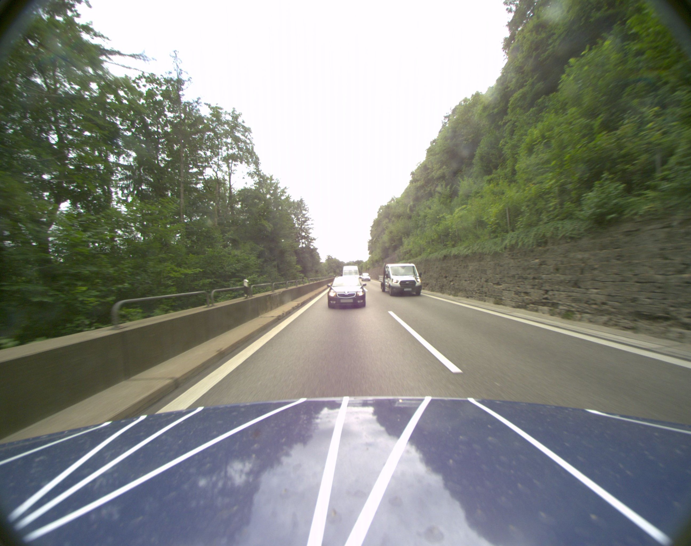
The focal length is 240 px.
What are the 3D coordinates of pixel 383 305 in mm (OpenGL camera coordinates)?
(1898, -1501, -12440)

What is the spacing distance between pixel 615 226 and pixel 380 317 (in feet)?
22.5

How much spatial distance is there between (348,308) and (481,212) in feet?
29.5

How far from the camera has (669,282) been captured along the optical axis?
485 cm

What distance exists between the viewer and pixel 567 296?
6.96 meters

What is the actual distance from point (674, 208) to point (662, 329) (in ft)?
8.14

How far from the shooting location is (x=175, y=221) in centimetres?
1682

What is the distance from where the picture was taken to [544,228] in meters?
8.38

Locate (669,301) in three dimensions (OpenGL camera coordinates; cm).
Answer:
(628, -51, -472)

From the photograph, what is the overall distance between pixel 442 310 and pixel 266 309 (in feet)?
23.0

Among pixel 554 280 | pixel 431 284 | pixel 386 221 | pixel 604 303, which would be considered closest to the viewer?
pixel 604 303

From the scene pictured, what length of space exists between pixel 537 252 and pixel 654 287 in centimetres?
363

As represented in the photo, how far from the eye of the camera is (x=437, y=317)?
8.75 metres

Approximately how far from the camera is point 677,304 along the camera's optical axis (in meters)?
4.62

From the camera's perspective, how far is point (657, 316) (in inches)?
192

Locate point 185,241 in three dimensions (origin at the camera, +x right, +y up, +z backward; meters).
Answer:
(-11.14, 2.32, -16.72)

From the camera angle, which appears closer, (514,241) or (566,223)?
(566,223)

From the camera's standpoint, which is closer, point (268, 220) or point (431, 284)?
point (431, 284)

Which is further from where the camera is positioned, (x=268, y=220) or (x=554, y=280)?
(x=268, y=220)

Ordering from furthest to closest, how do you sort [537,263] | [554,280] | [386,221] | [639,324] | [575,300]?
[386,221], [537,263], [554,280], [575,300], [639,324]

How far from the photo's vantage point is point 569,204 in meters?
7.87

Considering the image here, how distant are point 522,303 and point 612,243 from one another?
124 inches

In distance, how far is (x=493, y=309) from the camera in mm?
9832
